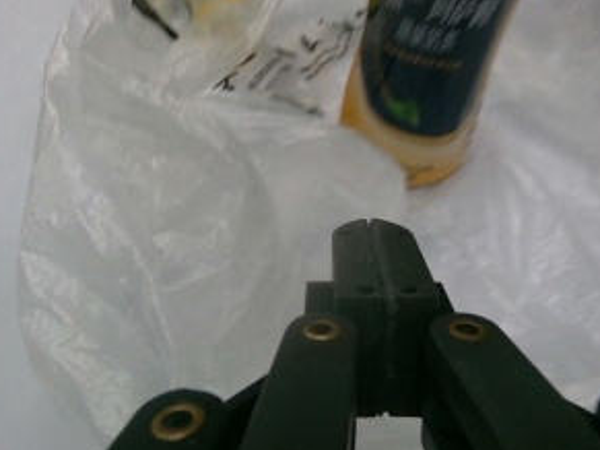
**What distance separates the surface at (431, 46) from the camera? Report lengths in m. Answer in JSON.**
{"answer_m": 0.150}

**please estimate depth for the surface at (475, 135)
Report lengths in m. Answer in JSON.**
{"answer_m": 0.236}

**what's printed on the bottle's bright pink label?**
label is dark, not pink; print is too blurry to read

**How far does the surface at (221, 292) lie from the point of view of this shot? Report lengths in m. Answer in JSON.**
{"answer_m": 0.131}

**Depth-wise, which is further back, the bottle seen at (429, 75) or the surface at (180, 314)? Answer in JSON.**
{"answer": "bottle seen at (429, 75)"}

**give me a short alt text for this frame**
Black gripper above a crinkled plastic bag

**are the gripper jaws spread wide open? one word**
No

